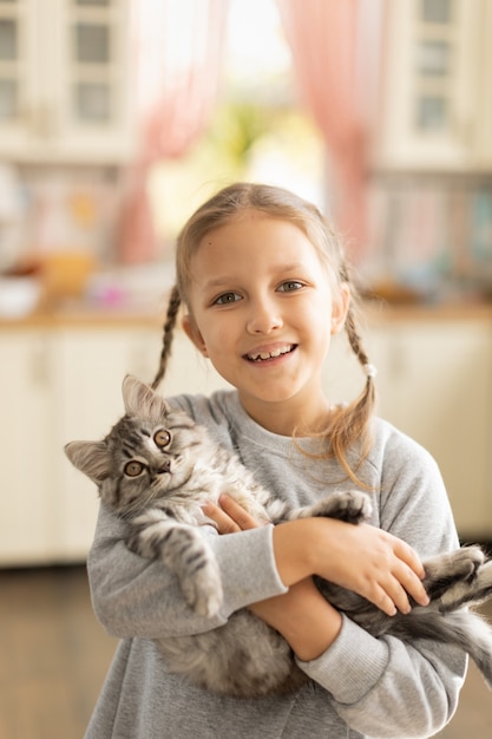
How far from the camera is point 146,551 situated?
100 cm

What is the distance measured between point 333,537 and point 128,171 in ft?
10.7

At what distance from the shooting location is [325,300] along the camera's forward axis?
1181 mm

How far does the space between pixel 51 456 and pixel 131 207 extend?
1.26 metres

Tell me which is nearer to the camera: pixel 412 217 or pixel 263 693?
pixel 263 693

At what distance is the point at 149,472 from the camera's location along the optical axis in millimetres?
1107

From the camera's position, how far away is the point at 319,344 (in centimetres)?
116

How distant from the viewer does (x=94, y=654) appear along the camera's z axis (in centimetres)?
289

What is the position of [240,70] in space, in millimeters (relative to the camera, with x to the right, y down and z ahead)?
(-28, -1412, 4188)

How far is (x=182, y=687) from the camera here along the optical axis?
3.65 ft

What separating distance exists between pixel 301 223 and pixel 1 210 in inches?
108

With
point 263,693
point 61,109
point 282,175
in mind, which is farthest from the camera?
point 282,175

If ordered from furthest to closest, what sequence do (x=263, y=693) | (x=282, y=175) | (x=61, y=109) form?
(x=282, y=175) > (x=61, y=109) > (x=263, y=693)

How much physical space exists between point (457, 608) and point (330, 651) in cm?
15

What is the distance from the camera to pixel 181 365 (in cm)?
303

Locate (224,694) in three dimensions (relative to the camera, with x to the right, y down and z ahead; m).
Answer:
(-0.03, 0.39, 1.07)

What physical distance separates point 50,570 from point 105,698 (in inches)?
96.9

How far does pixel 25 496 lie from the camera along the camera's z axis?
3402mm

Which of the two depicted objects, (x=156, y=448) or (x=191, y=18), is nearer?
(x=156, y=448)

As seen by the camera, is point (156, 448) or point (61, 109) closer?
point (156, 448)

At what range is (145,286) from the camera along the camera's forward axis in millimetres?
3957

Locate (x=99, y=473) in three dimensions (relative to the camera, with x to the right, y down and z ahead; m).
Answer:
(-0.19, 0.13, 1.13)

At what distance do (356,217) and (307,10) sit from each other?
954 millimetres
